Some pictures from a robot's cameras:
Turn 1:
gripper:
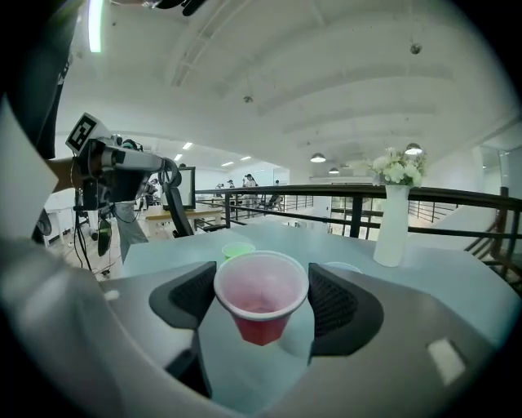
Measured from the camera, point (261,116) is 3.54 meters away.
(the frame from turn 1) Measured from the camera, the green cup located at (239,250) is 0.28 meters away.
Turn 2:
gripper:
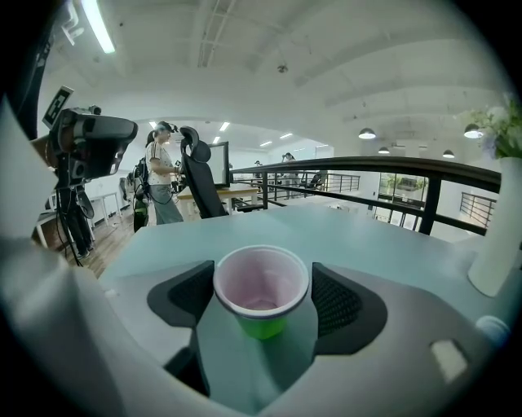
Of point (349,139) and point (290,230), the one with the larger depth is point (349,139).
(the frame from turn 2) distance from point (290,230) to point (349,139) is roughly 6.38 meters
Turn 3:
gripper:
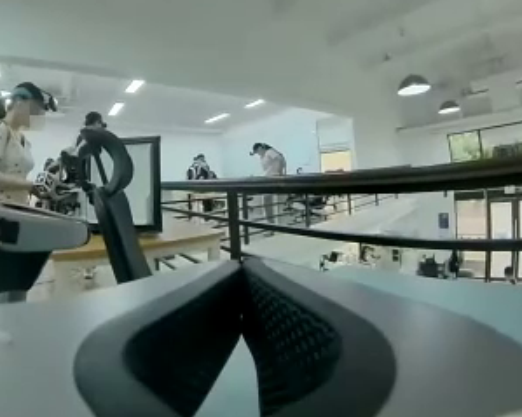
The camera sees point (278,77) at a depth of 4.04 meters.
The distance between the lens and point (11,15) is 1.50 meters.
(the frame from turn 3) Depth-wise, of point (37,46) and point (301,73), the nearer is point (37,46).
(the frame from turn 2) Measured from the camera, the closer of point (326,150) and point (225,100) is point (225,100).
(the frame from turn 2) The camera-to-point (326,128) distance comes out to 3.96 meters.
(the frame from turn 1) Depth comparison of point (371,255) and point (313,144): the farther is point (313,144).
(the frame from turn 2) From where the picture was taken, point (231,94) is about 2.33 meters away.
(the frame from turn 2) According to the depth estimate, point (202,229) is 0.37 meters from the camera.
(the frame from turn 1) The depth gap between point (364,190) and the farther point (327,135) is 3.62 meters.
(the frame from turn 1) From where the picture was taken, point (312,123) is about 3.69 meters away.
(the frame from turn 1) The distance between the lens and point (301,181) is 6.51 meters.
